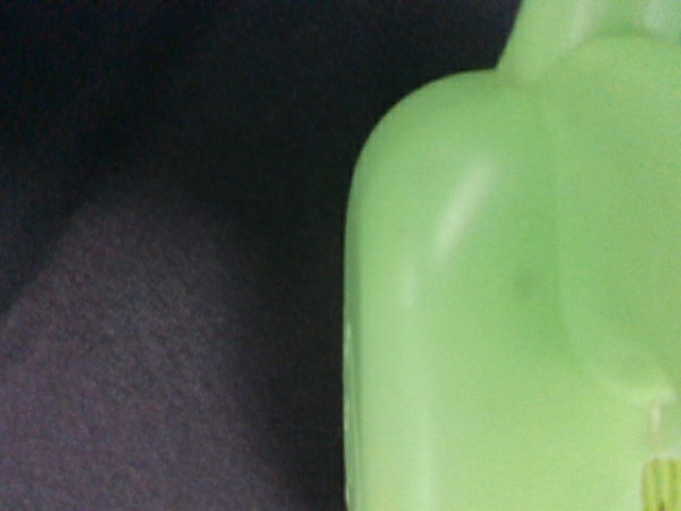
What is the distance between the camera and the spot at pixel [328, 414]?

Maybe 6.1 in.

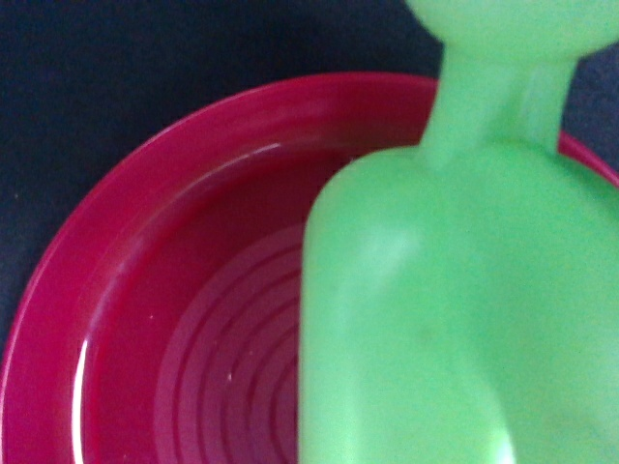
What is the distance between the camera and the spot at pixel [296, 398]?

Maybe 6.6 in.

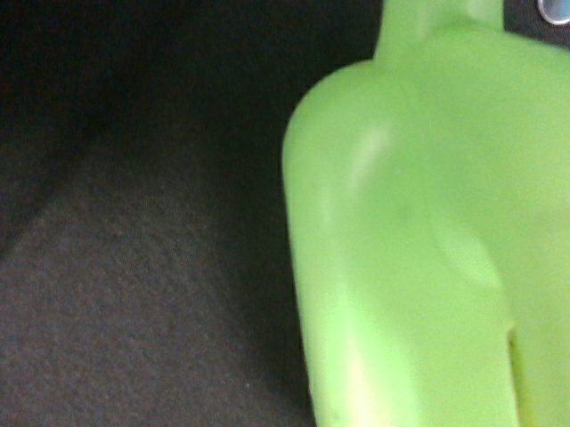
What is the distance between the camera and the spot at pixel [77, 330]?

Maybe 6.6 in.

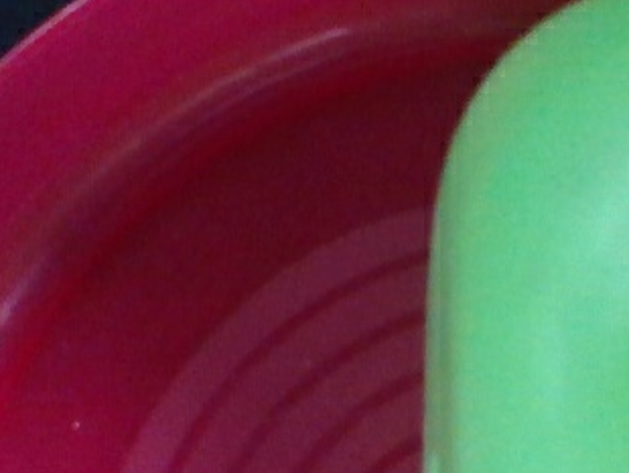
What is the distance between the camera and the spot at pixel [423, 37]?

Maybe 5.9 in.

